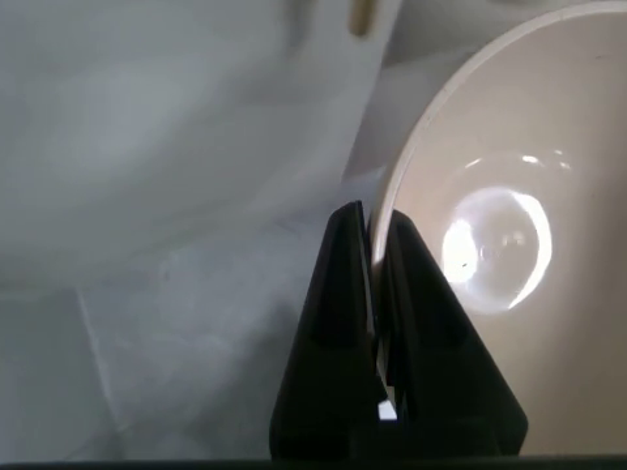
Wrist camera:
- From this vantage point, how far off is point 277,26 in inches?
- ~8.0 inches
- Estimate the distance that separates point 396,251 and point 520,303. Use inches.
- ~3.8 inches
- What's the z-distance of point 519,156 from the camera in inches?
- ~6.0 inches
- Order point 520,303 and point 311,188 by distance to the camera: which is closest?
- point 520,303
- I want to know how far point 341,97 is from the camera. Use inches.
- ~12.1 inches
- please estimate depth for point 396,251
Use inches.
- ~3.7 inches
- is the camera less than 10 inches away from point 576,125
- yes
